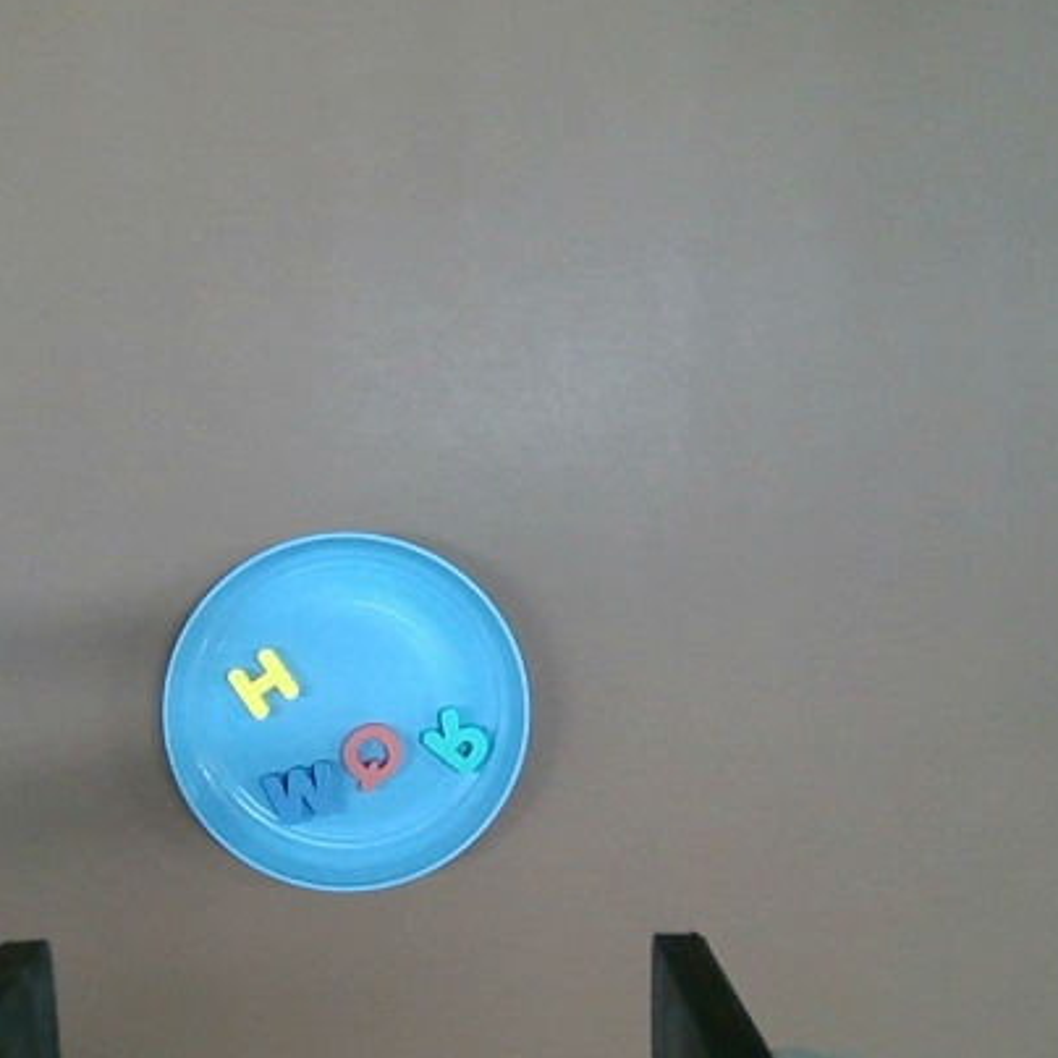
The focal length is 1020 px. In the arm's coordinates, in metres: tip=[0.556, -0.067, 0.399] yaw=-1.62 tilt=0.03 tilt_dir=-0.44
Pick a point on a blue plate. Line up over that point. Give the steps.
Blue plate: at (365, 635)
Spot straight below the gripper: (388, 623)
Offset right in the image ≈ -0.013 m
Offset up in the image ≈ -0.007 m
Image right, in the arm's axes = (cos(yaw), sin(yaw)) = (cos(-1.62), sin(-1.62)) = (-0.049, -0.999)
Image up, in the arm's axes = (-sin(yaw), cos(yaw)) = (0.999, -0.049)
Move = offset right · image right + offset up · image up = -0.013 · (-0.049, -0.999) + (-0.007) · (0.999, -0.049) = (-0.006, 0.013) m
Target = tip + move = (0.556, -0.067) + (-0.006, 0.013) = (0.550, -0.054) m
Length of the move = √((-0.006)² + 0.013²) = 0.014 m
Lined up already (within 0.02 m)? 0.014 < 0.02, so yes
